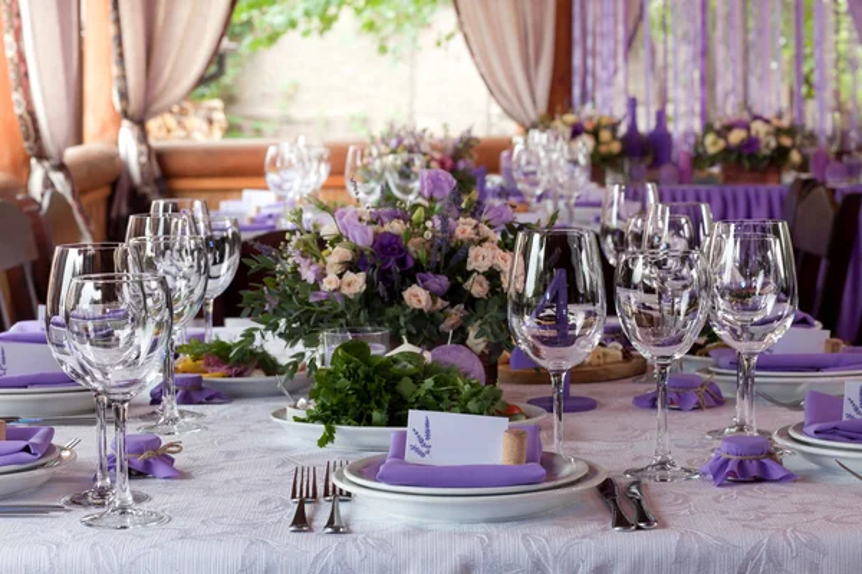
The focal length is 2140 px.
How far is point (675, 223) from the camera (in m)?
2.819
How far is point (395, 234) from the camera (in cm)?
265.4
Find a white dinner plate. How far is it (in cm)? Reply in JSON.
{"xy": [467, 502], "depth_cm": 197.4}
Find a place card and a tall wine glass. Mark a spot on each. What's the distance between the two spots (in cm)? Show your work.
Place card: at (454, 439), depth ~ 210.5 cm
Tall wine glass: at (59, 346), depth ~ 202.5 cm
Gap across the image ~ 38.7 cm
Depth gap = 210.5 - 202.5 = 8.0 cm
Distance = sqrt(gap across the image**2 + depth gap**2) = sqrt(38.7**2 + 8.0**2) = 39.5 cm
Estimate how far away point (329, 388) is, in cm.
232.9
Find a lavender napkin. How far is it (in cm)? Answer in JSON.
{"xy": [460, 472], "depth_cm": 201.2}
